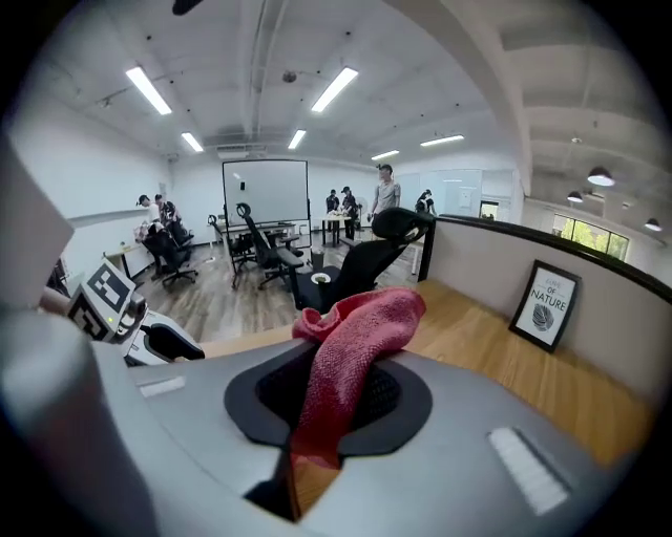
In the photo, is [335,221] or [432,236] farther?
[335,221]

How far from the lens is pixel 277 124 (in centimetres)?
354.0

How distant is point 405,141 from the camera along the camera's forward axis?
469.9 cm

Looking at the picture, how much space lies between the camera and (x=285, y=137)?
422.5 cm

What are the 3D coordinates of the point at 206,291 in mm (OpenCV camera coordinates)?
(-1905, 422, 1975)

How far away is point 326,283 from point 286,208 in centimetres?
159.5

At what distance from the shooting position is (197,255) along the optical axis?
11.717ft

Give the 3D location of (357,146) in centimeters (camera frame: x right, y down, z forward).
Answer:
(92.9, -457.9, 534.9)

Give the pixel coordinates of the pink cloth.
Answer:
(352,345)

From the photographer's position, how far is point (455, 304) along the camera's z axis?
16.68 inches

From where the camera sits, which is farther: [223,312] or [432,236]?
[223,312]

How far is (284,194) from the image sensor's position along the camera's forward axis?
7.223ft

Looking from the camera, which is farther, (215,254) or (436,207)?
(436,207)

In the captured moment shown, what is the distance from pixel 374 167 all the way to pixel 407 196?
1.885 metres

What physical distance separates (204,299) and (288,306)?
4.063 ft

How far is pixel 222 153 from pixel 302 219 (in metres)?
4.184

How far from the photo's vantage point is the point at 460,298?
1.478ft

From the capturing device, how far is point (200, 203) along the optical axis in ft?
13.162
